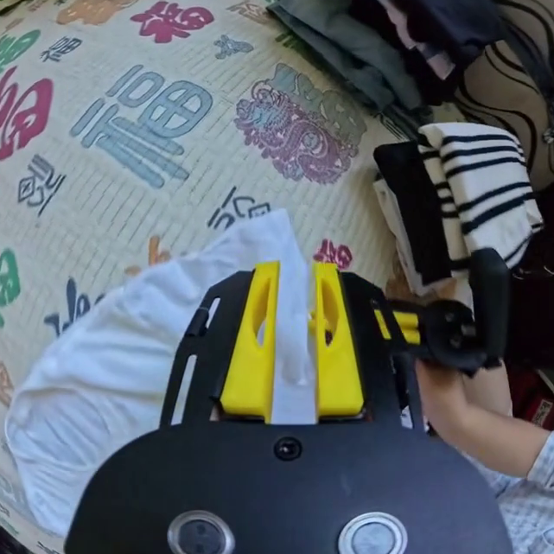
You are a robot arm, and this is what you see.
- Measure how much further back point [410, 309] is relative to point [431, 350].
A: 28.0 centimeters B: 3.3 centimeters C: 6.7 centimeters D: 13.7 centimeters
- B
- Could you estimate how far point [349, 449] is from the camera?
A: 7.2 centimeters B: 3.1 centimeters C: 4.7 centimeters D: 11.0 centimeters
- C
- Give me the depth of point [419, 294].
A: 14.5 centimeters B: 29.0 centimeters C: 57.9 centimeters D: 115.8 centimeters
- B
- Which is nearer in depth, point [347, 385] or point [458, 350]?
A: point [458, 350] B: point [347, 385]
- B
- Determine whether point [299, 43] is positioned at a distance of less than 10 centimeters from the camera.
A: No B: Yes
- A
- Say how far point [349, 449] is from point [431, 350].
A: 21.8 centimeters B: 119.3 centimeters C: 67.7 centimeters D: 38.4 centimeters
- A
